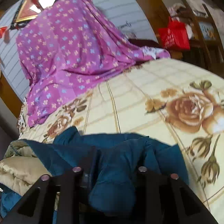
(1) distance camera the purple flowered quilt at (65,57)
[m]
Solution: 0.776
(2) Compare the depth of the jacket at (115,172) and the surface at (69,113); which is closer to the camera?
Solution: jacket at (115,172)
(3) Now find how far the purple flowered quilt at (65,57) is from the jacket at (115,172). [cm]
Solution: 96.7
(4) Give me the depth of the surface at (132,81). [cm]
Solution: 44.1
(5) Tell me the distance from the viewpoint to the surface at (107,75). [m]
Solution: 0.785
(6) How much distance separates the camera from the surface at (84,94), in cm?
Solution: 60.5
